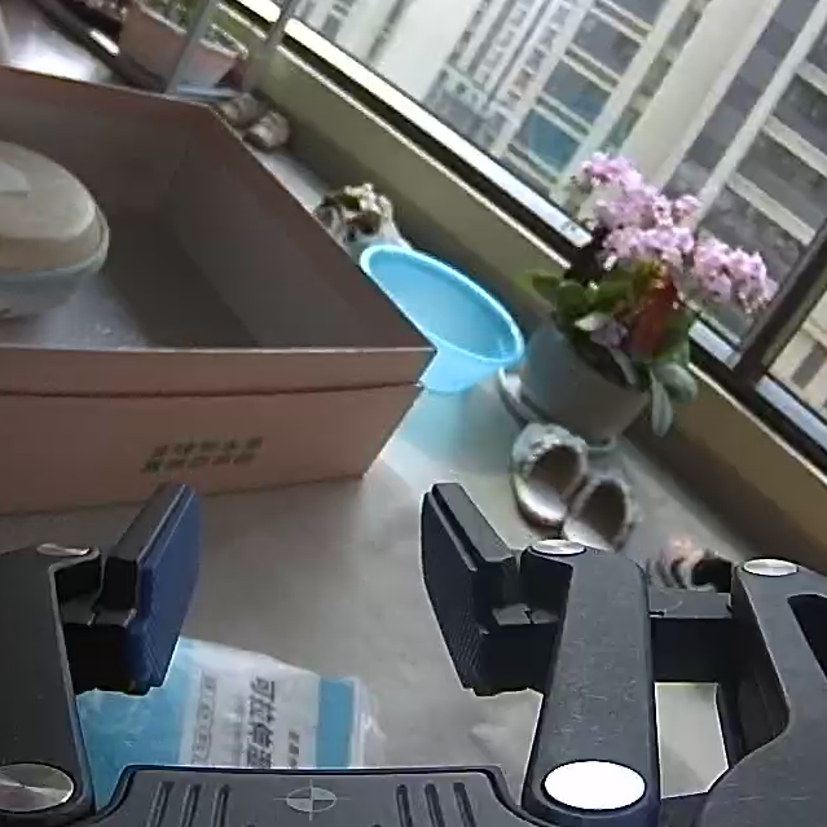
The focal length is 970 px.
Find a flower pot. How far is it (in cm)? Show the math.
Location: (559, 385)
Endpoints: (525, 355), (626, 427)
Size in the image = √((626 − 525)² + (427 − 355)²) = 124 px
Actual size ≈ 23.4 cm
Depth = focal length × actual size / size in the image = 970 × 23.4 / 124 = 183.0 cm
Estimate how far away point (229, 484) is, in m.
0.346
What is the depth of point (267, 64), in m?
2.443
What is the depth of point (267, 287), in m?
0.446
